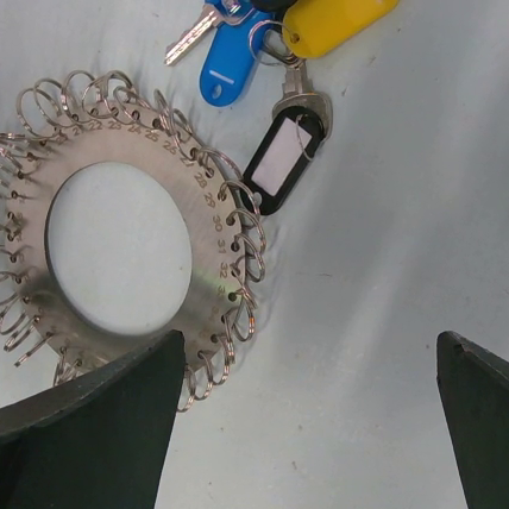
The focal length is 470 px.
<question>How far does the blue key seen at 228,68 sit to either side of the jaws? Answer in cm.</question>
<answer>left 3.3 centimeters</answer>
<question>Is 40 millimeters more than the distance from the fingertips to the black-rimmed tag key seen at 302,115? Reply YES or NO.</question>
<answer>NO</answer>
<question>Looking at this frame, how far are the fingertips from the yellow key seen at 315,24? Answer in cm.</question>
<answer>11.9 centimeters</answer>
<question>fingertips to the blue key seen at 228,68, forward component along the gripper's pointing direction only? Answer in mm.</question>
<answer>108 millimeters</answer>
